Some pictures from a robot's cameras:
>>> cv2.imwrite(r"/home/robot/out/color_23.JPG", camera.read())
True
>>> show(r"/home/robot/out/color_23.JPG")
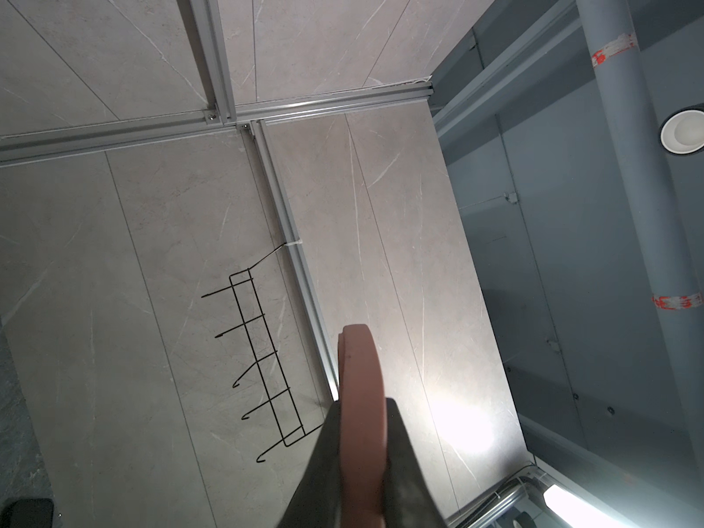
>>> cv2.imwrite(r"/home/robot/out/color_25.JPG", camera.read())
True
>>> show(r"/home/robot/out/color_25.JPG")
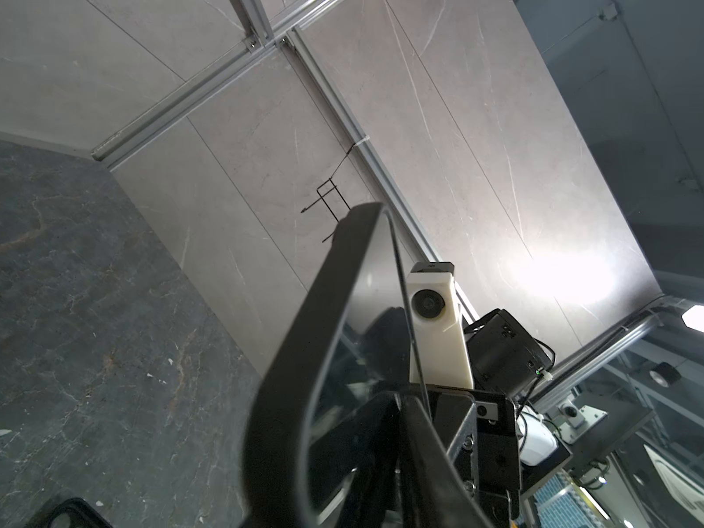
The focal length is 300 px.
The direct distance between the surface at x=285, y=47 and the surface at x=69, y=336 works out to 63 cm.
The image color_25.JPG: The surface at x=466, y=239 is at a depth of 72 cm.
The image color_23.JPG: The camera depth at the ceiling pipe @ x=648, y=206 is 130 cm.
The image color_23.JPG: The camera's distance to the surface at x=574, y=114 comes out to 229 cm.
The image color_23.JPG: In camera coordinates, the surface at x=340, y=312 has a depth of 71 cm.
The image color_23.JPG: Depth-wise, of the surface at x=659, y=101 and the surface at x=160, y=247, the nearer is the surface at x=160, y=247.
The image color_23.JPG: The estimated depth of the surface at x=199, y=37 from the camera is 42 cm.
